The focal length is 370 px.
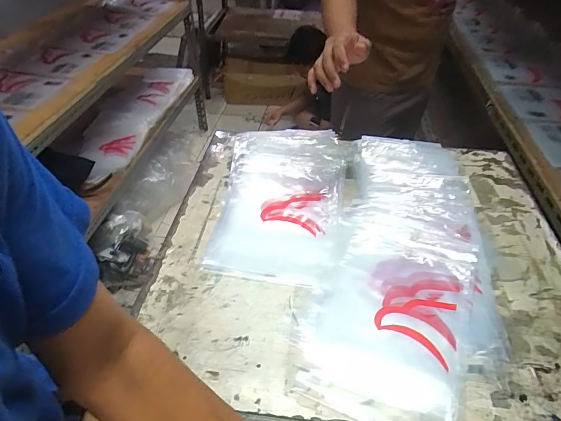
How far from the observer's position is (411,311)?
1.829ft

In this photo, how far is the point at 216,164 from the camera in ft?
2.632

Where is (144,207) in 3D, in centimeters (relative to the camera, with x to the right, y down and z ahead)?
(-63.9, -1.3, 172.8)

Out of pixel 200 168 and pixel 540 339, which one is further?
pixel 200 168

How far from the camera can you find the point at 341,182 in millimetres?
775

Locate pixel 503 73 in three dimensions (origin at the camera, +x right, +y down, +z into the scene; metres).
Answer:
(0.677, -0.415, 1.114)

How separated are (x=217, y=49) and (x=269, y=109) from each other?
2.155ft

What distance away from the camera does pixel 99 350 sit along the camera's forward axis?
1.019 feet

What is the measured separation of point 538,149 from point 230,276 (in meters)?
0.741

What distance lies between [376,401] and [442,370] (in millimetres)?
104

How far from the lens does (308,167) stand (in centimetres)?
78.5

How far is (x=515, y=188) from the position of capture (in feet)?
2.528

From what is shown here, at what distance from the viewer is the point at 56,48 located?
51.98 inches

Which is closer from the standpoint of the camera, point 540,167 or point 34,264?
point 34,264

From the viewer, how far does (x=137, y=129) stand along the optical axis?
1.601m

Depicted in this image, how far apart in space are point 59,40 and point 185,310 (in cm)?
131.1

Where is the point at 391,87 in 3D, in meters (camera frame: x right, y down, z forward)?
(0.300, -0.334, 0.994)

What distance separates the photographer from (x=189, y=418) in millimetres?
319

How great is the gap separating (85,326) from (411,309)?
44.5 centimetres

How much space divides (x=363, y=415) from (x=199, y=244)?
0.371m

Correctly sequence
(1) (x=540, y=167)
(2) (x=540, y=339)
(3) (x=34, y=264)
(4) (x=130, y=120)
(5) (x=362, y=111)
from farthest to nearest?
(4) (x=130, y=120), (5) (x=362, y=111), (1) (x=540, y=167), (2) (x=540, y=339), (3) (x=34, y=264)

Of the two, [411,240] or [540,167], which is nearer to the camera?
[411,240]

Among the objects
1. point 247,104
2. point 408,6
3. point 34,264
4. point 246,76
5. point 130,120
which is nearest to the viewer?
point 34,264
